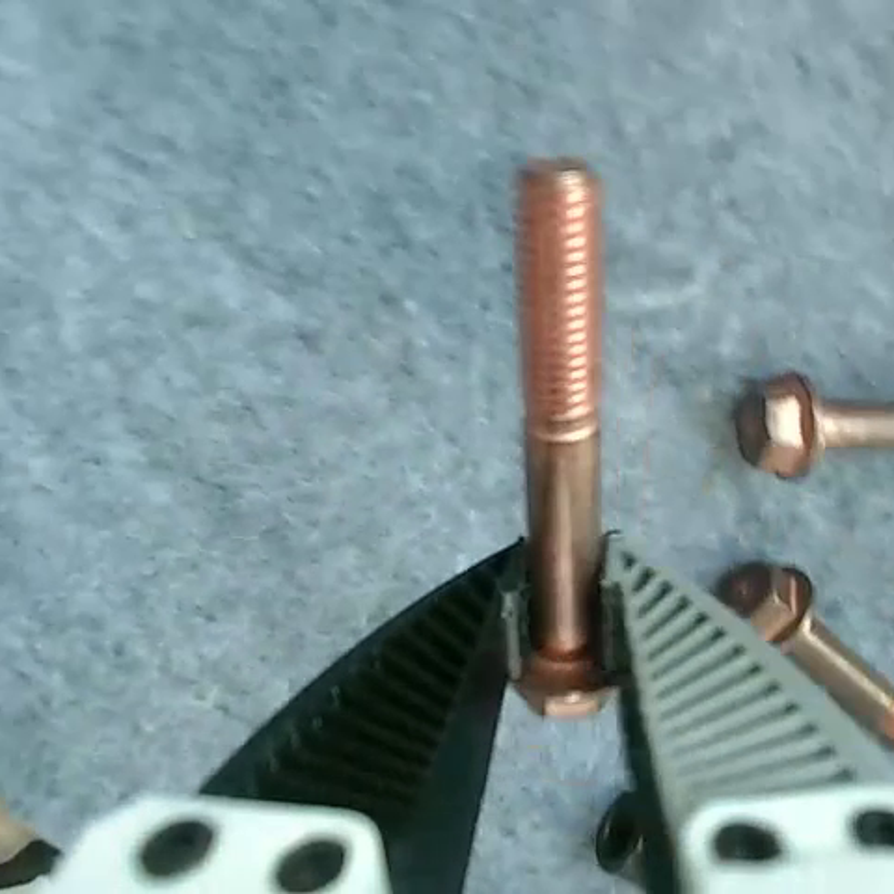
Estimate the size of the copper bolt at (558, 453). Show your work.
Actual size ~ 7.3 cm
Endpoints: (558, 159), (558, 714)
Size in the image = 714 - 159 = 555 px
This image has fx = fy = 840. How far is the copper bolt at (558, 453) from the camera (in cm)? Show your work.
Distance from the camera = focal length * actual size / size in the image = 840 * 7.3 / 555 = 11.0 cm
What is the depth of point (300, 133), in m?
0.14
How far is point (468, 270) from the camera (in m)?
0.15
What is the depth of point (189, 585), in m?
0.17
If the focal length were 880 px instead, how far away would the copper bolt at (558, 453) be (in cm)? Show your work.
Distance from the camera = focal length * actual size / size in the image = 880 * 7.3 / 555 = 11.6 cm
